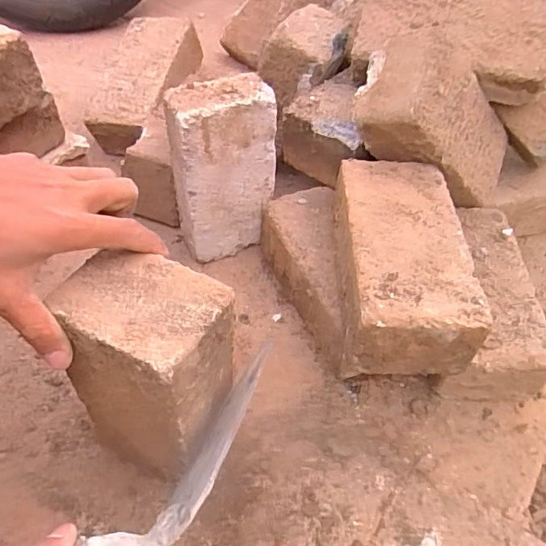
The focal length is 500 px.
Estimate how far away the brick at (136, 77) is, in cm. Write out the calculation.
Endpoints: (187, 19), (90, 132)
Real size ~ 22.3 cm
Size in the image = sqrt((187 - 90)**2 + (132 - 19)**2) = 149 px
Depth = focal length * real size / size in the image = 500 * 22.3 / 149 = 74.8 cm
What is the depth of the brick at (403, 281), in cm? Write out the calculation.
Endpoints: (411, 162), (411, 374)
Real size ~ 19.7 cm
Size in the image = 374 - 162 = 212 px
Depth = focal length * real size / size in the image = 500 * 19.7 / 212 = 46.5 cm
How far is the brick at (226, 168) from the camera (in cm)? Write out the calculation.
Endpoints: (210, 80), (232, 255)
Real size ~ 20.0 cm
Size in the image = sqrt((232 - 210)**2 + (255 - 80)**2) = 176 px
Depth = focal length * real size / size in the image = 500 * 20.0 / 176 = 56.8 cm
